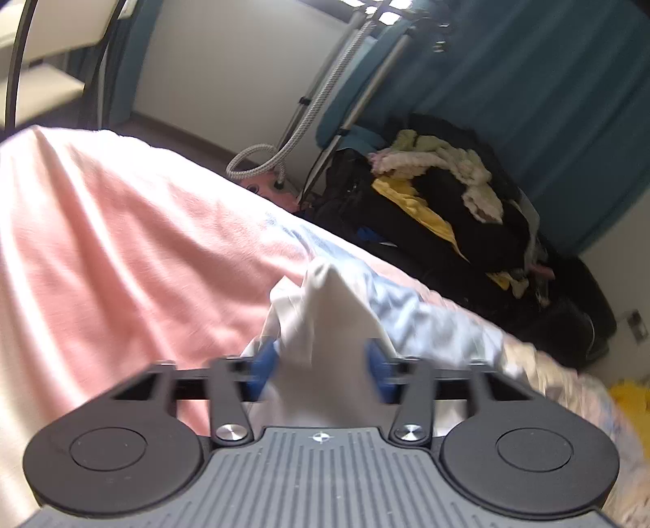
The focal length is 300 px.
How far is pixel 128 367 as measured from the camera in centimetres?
14.4

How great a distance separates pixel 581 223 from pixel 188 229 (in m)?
1.934

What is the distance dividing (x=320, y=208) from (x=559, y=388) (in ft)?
2.706

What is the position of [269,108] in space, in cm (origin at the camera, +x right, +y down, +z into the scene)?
(-21.9, -69.0, 113.7)

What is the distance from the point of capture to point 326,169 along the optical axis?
997mm

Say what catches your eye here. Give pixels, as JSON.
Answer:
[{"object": "garment steamer hose", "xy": [309, 117]}, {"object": "shirt", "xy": [325, 320]}]

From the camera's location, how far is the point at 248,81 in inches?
41.75

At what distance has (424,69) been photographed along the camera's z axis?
3.110ft

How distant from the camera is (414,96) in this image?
105.8cm

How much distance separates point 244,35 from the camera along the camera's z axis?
0.920 meters

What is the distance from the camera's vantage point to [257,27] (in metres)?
0.896

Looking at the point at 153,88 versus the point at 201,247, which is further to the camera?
the point at 153,88

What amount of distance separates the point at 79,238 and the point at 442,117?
1330 millimetres

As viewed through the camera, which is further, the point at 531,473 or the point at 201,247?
the point at 201,247

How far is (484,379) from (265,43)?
130.5 cm

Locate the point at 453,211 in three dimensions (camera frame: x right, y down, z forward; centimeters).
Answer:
(43.7, -20.3, 93.9)

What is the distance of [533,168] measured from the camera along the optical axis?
3.700 feet

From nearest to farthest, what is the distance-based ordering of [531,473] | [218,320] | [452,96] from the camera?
1. [531,473]
2. [218,320]
3. [452,96]
